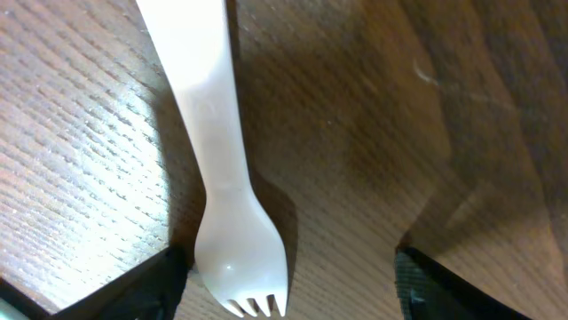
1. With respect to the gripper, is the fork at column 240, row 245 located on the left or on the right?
left
